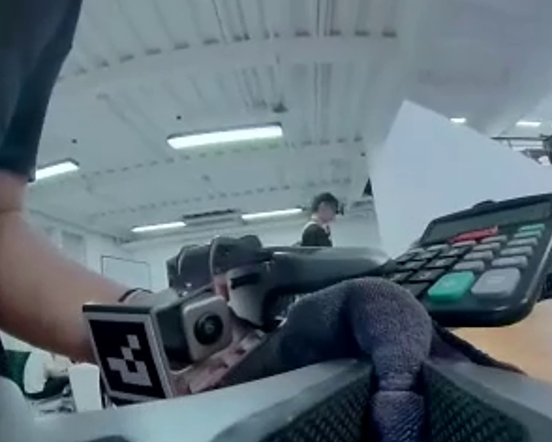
Check if the cloth @ (374,331) is closer to camera than the spot at (438,164). (Use "n/a" if it's out of view.)
=> yes
Find the distance between the spot at (237,136) and the spot at (235,354). Roughly is fine.
=> Looks like 309 cm.
From the camera's viewpoint, is the spot at (301,269) closer in than the spot at (306,8)?
=> yes
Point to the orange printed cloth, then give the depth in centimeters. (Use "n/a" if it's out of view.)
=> n/a
